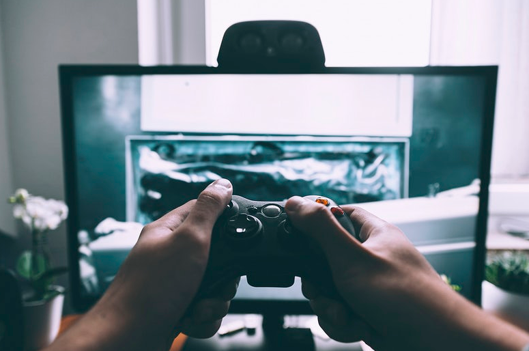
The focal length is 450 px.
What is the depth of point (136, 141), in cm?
57.5
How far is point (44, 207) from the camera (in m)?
0.646
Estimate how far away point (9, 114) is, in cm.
73.7
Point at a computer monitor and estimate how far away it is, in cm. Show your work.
Position in the image: (278, 158)
Edges: (66, 158), (489, 154)
Span in pixels = √((489 − 66)² + (158 − 154)²) = 423 px
Actual span ≈ 54.0 cm
Distance = focal length × actual span ÷ span in pixels = 450 × 54.0 ÷ 423 = 57.4 cm
